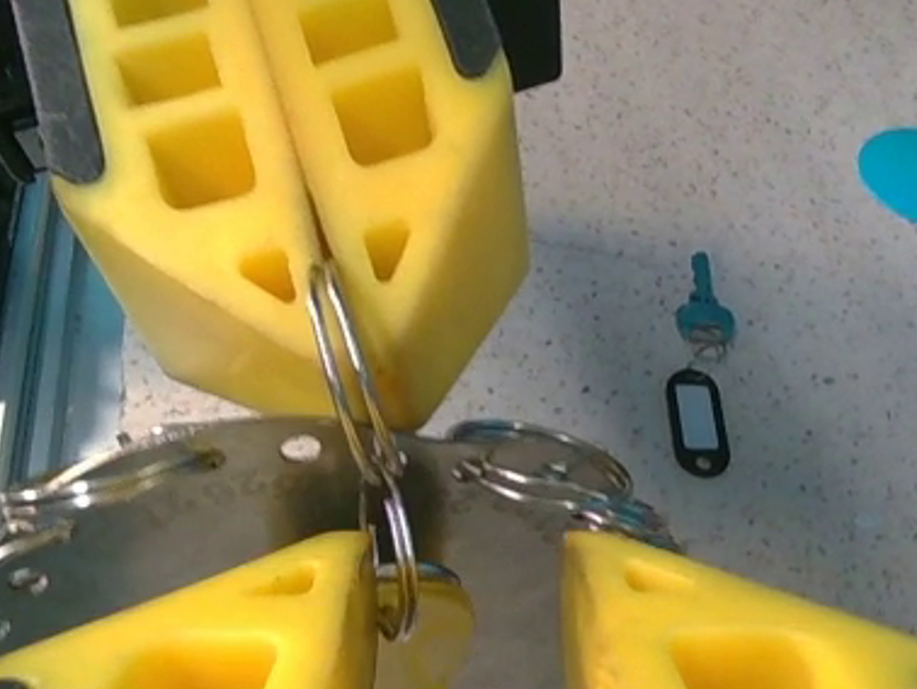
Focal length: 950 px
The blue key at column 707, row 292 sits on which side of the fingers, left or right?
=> Right, judging by the image.
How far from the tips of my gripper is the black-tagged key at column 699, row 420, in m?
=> approx 0.315 m
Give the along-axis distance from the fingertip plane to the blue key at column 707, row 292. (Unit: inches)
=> 12.2 in more.
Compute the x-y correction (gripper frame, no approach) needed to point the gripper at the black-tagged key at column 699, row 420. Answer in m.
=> Go 0.098 m to the right and 0.171 m down.
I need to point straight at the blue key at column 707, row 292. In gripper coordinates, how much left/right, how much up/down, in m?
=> The in-plane displacement from the gripper axis to the blue key at column 707, row 292 amounts to 0.113 m to the right and 0.147 m down.
